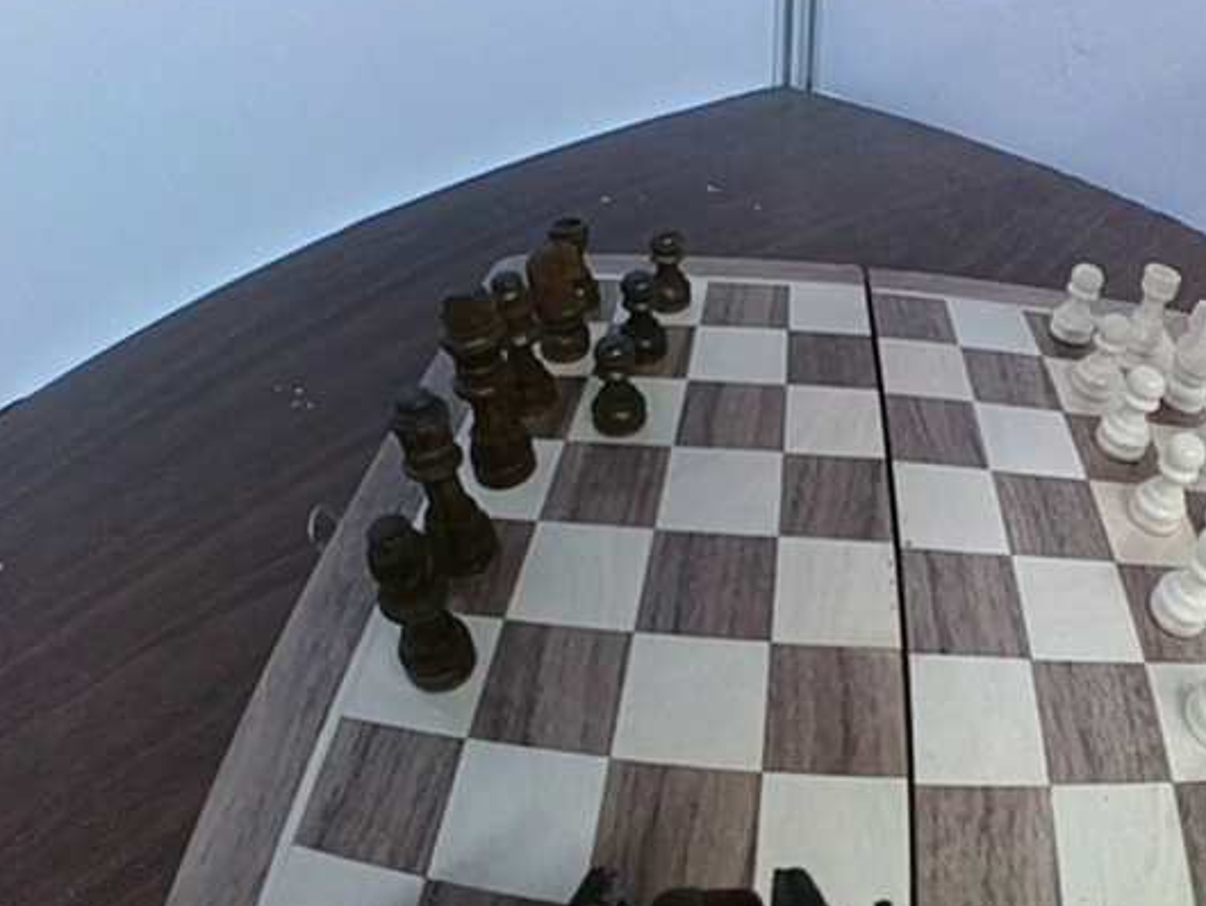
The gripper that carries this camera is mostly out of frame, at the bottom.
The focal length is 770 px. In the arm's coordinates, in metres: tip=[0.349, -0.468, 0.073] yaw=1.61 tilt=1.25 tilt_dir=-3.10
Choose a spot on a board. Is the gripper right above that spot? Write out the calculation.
Board: at (820, 624)
Spot straight below the gripper: (699, 902)
Gap right in the picture ~ 0.026 m
Gap up in the picture ~ 0.070 m
Picture right, in the arm's axes = (cos(yaw), sin(yaw)) = (cos(1.61), sin(1.61)) = (-0.039, 0.999)
Picture up, in the arm's axes = (-sin(yaw), cos(yaw)) = (-0.999, -0.039)
Move = gap right * picture right + gap up * picture up = 0.026 * (-0.039, 0.999) + 0.070 * (-0.999, -0.039) = (-0.071, 0.023) m
Target = tip + move = (0.349, -0.468) + (-0.071, 0.023) = (0.278, -0.445) m
Distance to move = sqrt((-0.071)**2 + 0.023**2) = 0.075 m
Lined up (within 0.02 m)? 0.075 >= 0.02, so no
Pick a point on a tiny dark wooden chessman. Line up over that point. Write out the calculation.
Tiny dark wooden chessman: at (435, 647)
Spot straight below the gripper: (699, 902)
Gap right in the picture ~ -0.054 m
Gap up in the picture ~ 0.055 m
Picture right, in the arm's axes = (cos(yaw), sin(yaw)) = (cos(1.61), sin(1.61)) = (-0.039, 0.999)
Picture up, in the arm's axes = (-sin(yaw), cos(yaw)) = (-0.999, -0.039)
Move = gap right * picture right + gap up * picture up = -0.054 * (-0.039, 0.999) + 0.055 * (-0.999, -0.039) = (-0.053, -0.056) m
Target = tip + move = (0.349, -0.468) + (-0.053, -0.056) = (0.296, -0.524) m
Distance to move = sqrt((-0.053)**2 + (-0.056)**2) = 0.077 m
Lined up before moving (within 0.02 m)? 0.077 >= 0.02, so no
